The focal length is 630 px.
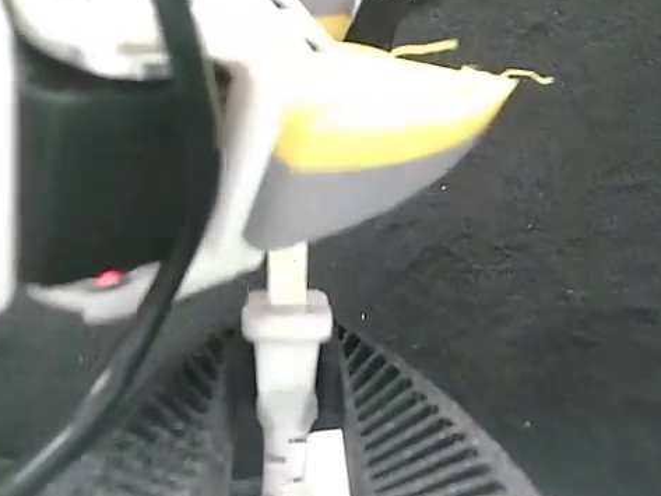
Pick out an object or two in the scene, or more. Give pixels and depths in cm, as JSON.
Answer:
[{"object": "white two-prong plug", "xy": [284, 407], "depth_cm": 12.1}]

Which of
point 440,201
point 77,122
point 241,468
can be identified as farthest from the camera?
point 440,201

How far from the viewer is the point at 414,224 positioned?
0.22m

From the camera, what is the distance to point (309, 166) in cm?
9.4

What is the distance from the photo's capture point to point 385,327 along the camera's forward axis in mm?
205

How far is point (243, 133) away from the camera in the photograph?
0.09m

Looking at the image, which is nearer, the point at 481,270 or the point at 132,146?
the point at 132,146

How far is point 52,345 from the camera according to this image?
0.639ft

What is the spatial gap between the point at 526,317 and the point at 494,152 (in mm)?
65

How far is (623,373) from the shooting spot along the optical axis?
0.20m

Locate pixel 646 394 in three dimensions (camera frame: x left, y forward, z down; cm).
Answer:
(-10.0, 20.2, 4.6)

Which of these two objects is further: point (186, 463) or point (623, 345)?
point (623, 345)

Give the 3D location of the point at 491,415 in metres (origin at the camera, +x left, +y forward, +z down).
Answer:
(-0.049, 0.195, 0.051)

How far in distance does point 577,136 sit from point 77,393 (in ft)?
0.65

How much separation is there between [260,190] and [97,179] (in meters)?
0.02

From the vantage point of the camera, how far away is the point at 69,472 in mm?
85

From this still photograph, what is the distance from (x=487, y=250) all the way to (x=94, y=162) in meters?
0.17

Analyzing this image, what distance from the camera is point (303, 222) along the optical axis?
0.324 feet
